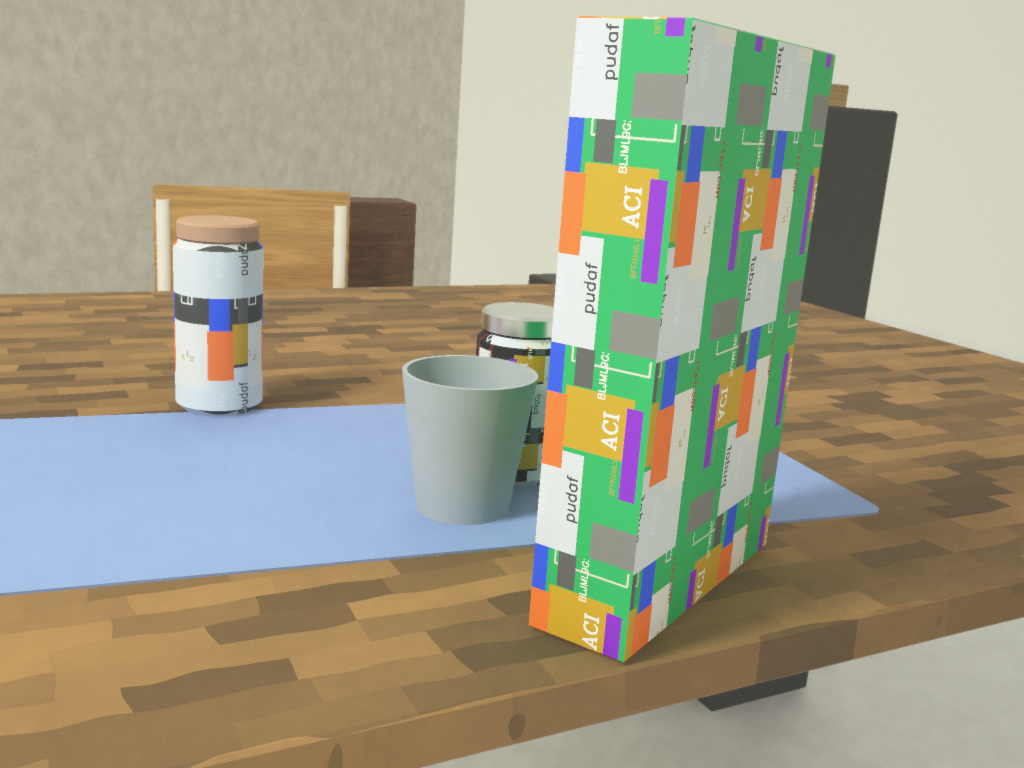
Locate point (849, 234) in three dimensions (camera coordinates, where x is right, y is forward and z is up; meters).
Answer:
(0.576, 1.760, 0.255)

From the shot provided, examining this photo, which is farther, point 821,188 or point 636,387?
point 821,188

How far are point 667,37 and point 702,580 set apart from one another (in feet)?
0.94

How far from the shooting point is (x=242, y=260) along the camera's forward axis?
2.588 feet

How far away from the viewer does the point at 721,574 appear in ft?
1.91

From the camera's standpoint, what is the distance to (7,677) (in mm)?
448

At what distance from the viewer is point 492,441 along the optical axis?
2.038ft

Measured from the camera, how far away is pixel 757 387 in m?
0.57

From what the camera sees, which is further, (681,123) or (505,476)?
(505,476)

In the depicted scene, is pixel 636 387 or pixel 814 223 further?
pixel 814 223

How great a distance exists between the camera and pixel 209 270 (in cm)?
78.0

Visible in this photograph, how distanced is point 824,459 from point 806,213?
0.985 ft

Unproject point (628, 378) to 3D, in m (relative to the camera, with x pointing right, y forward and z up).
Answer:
(0.052, 0.462, 0.002)

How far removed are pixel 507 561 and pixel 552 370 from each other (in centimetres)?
15.8

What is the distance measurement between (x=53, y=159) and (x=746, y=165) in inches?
132.58

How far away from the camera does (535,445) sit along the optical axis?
70.0 centimetres

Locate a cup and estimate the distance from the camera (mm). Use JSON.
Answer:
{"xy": [466, 434], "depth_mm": 615}

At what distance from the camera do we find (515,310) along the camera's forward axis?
0.70 m
